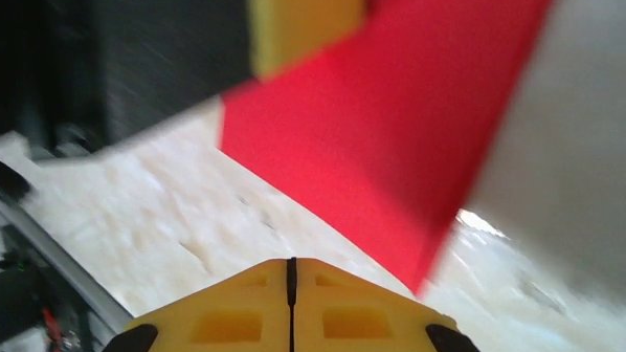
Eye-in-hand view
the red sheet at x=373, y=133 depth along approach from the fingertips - 3.8 cm.
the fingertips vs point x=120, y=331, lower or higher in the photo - Higher.
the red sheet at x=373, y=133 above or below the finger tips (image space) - Above.
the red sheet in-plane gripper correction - Right: 2.3 cm and up: 1.8 cm.
